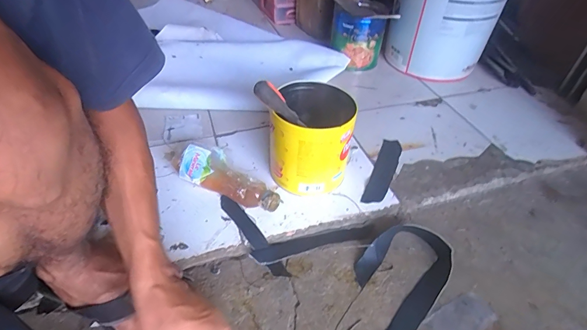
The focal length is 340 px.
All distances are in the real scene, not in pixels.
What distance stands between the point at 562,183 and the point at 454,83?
38.1cm

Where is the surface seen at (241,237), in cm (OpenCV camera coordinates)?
(-8.6, 11.9, 56.3)

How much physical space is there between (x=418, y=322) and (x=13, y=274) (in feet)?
1.579

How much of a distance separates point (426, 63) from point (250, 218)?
0.668 m

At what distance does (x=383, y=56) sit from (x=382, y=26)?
0.139 metres

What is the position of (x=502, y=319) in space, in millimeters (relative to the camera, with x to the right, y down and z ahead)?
(296, 219, 481)

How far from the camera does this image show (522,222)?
0.616 metres

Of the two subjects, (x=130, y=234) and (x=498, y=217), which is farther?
(x=498, y=217)

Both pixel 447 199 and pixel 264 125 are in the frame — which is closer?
pixel 447 199

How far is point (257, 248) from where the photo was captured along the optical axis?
55.5 centimetres

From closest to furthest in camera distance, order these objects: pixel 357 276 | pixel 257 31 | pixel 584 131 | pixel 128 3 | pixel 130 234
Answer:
pixel 128 3 < pixel 130 234 < pixel 357 276 < pixel 584 131 < pixel 257 31

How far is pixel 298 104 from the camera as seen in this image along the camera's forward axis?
2.092 feet

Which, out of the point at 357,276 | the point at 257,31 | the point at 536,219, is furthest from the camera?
the point at 257,31

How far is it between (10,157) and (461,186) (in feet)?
2.274

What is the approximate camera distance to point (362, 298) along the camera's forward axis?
504 mm

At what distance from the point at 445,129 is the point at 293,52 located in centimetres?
45.0

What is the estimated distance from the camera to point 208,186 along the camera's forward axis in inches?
24.04

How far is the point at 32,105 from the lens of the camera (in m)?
0.158

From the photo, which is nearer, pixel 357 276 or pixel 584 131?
pixel 357 276

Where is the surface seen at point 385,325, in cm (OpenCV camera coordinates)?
(12.9, 22.4, 47.5)

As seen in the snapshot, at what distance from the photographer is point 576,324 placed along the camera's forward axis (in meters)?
0.480

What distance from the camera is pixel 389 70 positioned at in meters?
0.992

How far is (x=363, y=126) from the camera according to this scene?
793mm
